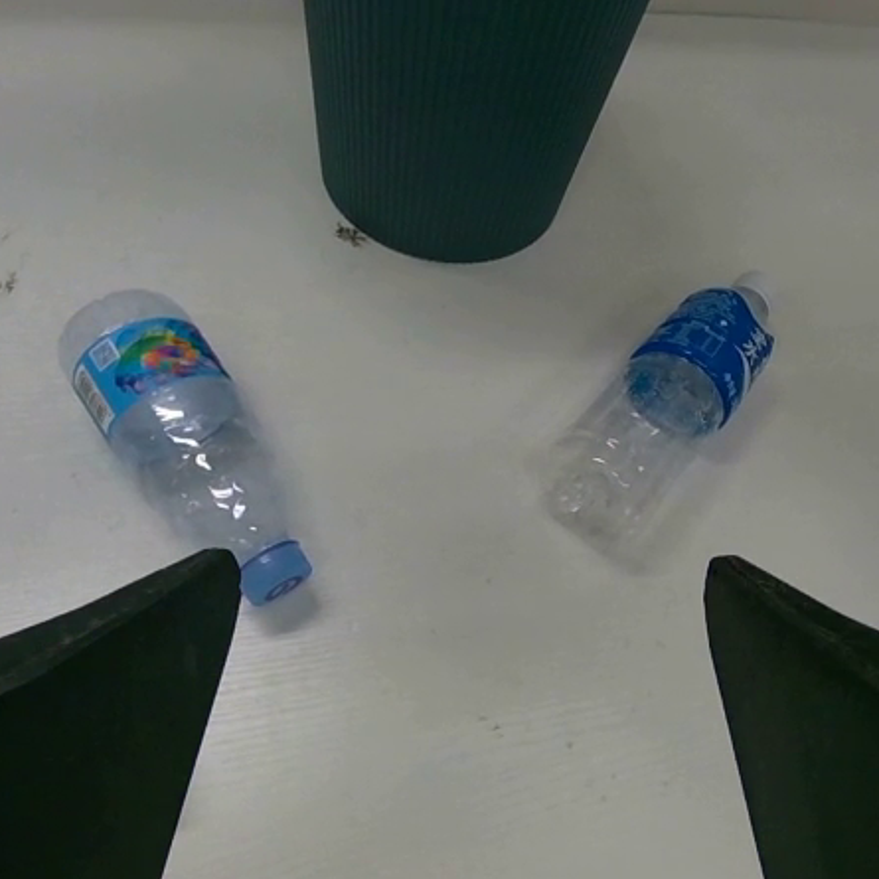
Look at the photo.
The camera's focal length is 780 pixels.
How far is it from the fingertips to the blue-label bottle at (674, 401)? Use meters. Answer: 0.303
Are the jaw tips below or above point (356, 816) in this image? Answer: above
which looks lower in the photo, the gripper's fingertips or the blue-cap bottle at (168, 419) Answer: the gripper's fingertips
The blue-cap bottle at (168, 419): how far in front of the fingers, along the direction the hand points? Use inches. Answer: 6.2
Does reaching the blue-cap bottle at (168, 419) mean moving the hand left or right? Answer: left
